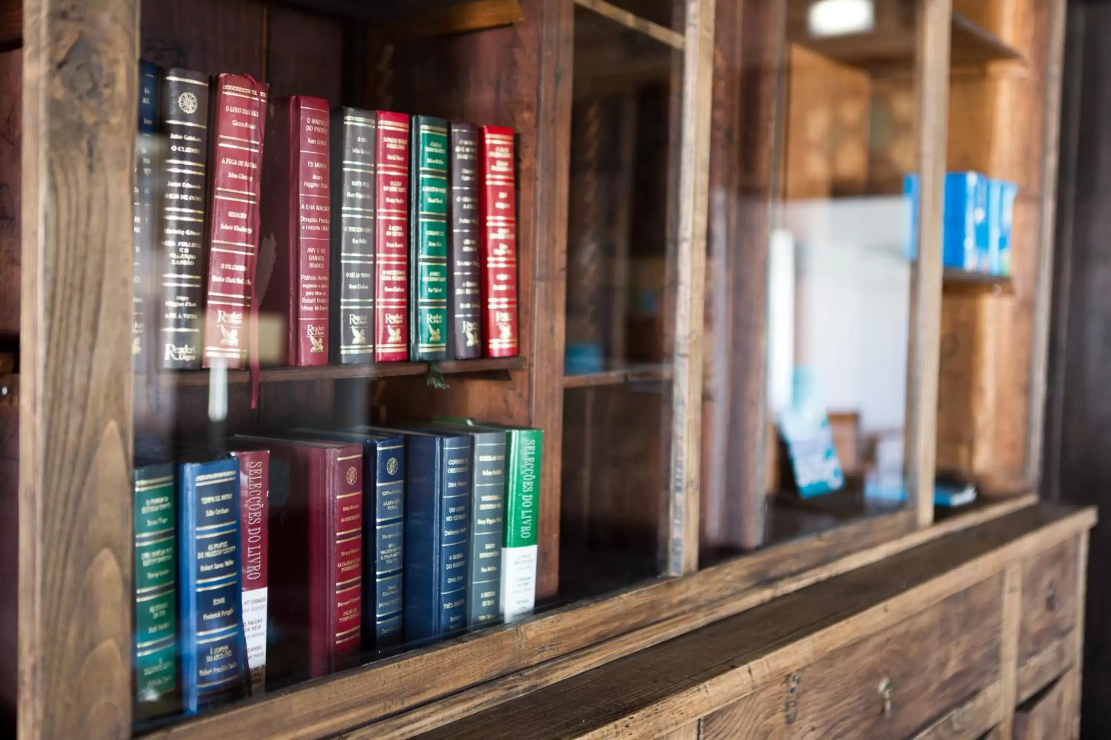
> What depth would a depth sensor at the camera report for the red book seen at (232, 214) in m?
I'd say 1.18 m.
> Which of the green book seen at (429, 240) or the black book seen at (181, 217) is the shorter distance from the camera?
the black book
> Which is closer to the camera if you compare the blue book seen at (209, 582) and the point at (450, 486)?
The blue book seen at (209, 582) sits closer.
